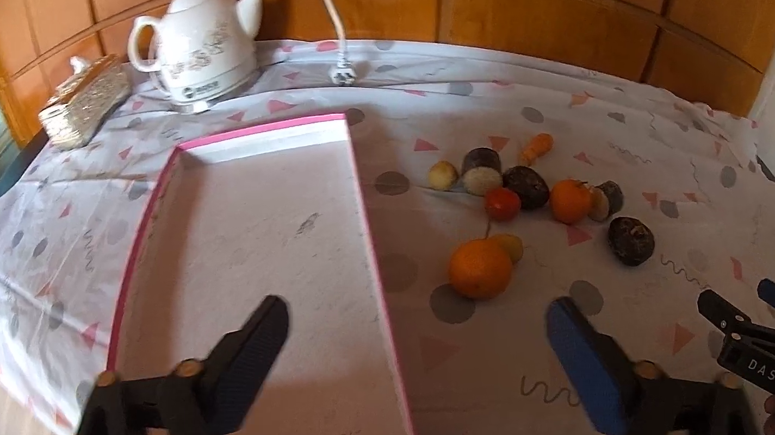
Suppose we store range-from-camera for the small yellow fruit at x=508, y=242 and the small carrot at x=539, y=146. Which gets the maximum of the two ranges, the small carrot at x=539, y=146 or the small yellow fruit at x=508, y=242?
the small carrot
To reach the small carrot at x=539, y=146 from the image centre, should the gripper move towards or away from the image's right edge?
towards
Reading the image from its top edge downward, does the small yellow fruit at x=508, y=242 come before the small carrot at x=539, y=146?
no
